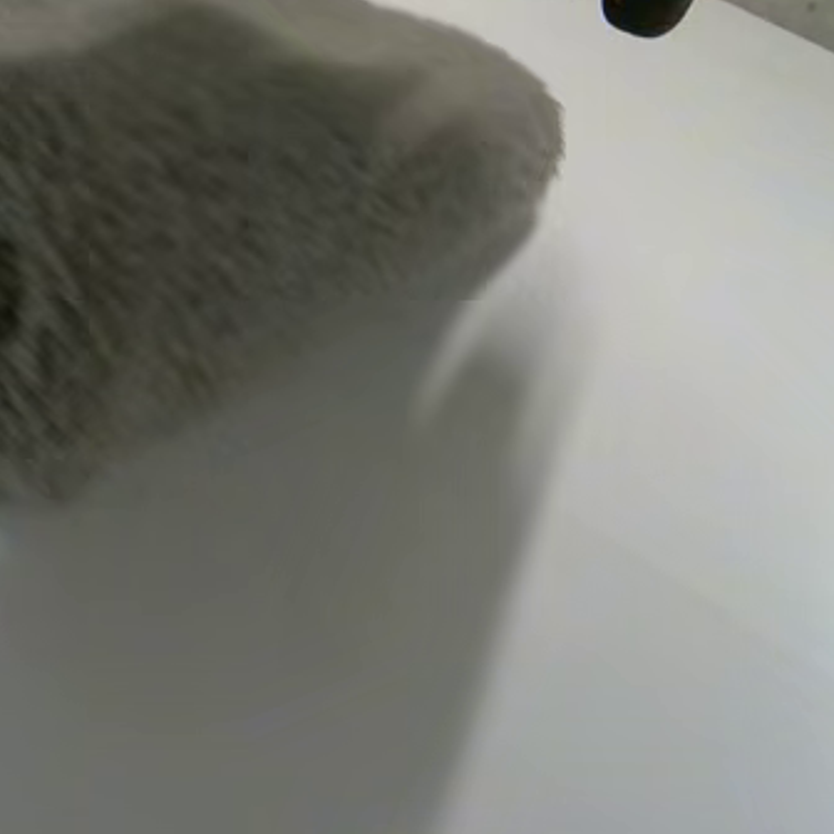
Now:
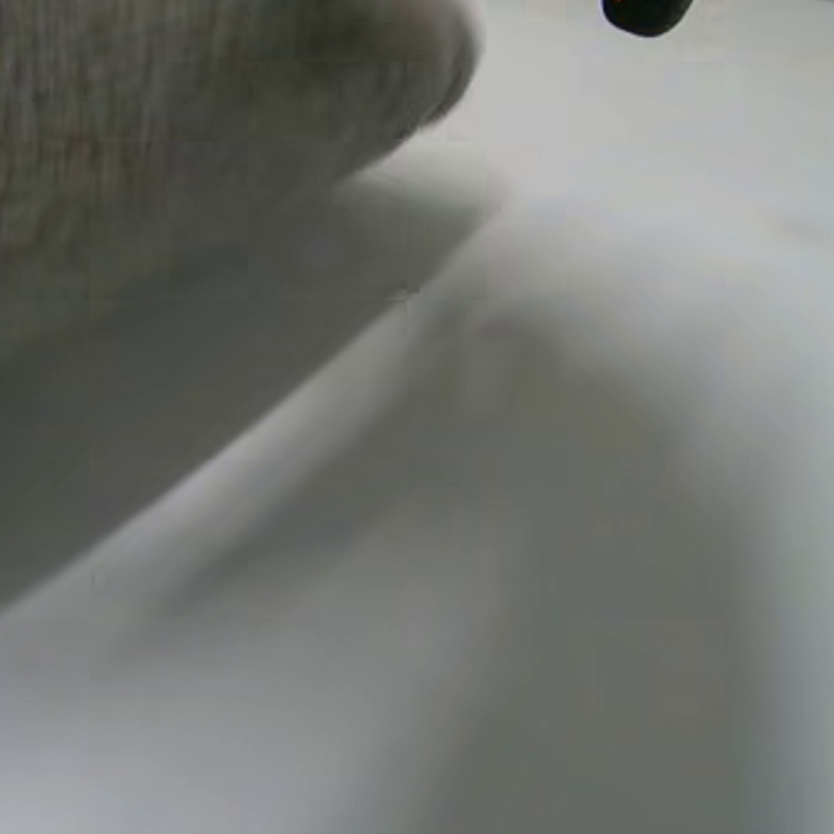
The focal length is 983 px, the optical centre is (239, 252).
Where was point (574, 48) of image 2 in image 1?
out of view
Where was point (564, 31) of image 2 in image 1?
out of view
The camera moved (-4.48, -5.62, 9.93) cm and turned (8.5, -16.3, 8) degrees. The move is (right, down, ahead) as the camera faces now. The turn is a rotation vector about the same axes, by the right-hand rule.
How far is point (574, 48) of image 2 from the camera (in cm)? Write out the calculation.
Same point in image 1: out of view, so can't triangulate
Depth by eye ~ 43.3 cm
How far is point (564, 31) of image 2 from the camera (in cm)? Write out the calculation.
Same point in image 1: out of view, so can't triangulate
Depth by eye ~ 45.6 cm
